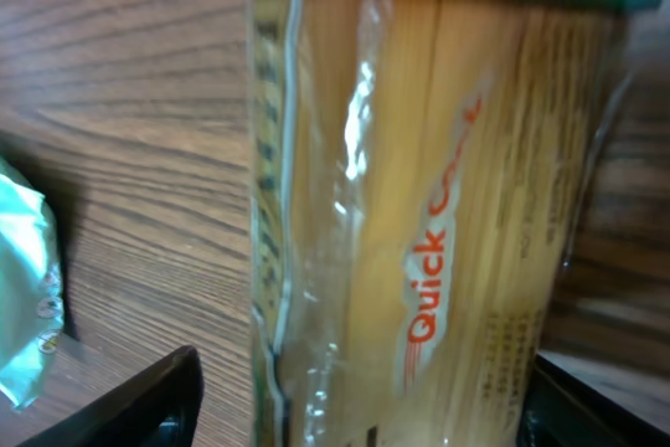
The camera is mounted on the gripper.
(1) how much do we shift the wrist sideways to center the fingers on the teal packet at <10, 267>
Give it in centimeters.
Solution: 15.4 centimeters left.
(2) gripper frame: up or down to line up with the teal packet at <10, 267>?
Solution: Down.
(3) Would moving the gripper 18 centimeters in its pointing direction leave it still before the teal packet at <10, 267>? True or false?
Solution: False.
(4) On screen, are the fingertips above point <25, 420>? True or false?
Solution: True.
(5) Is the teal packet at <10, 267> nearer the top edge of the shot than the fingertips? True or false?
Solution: True.
